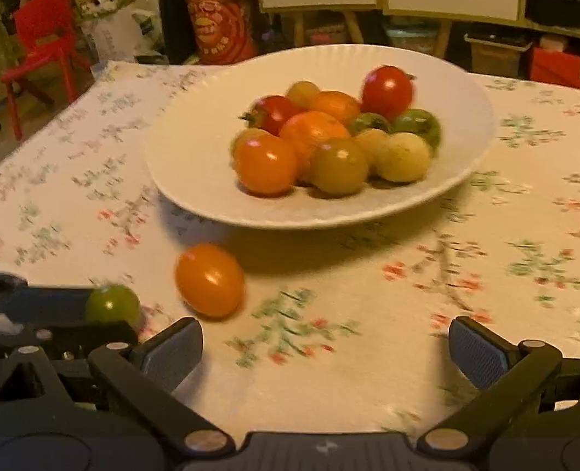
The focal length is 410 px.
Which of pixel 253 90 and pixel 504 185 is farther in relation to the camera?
pixel 253 90

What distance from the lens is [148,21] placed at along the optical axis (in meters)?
1.443

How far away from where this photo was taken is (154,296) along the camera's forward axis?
0.209 metres

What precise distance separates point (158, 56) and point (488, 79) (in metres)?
1.443

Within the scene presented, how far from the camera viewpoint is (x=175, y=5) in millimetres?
1252

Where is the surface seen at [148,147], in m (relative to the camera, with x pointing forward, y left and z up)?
(0.232, 0.086, 0.052)

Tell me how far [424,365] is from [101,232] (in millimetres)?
215

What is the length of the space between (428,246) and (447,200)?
0.130ft

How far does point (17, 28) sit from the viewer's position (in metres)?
1.285

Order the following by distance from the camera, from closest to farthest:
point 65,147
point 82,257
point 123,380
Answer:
point 123,380
point 82,257
point 65,147

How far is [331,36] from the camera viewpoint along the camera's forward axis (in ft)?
3.818

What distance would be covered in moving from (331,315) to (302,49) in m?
0.228

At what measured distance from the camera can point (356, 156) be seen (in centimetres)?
18.9

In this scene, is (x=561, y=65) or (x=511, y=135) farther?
(x=561, y=65)

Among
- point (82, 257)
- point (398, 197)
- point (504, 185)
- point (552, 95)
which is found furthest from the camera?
point (552, 95)

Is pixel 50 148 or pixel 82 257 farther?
pixel 50 148

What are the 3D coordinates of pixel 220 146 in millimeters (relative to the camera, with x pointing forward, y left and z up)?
(261, 46, 58)

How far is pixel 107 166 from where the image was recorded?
314 mm

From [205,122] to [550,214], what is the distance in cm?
22.6

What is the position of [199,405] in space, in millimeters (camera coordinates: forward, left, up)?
(158, 39, -71)

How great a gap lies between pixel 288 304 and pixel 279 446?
0.131 metres

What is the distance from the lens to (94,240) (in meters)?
0.251

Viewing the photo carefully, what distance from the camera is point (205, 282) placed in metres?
0.179
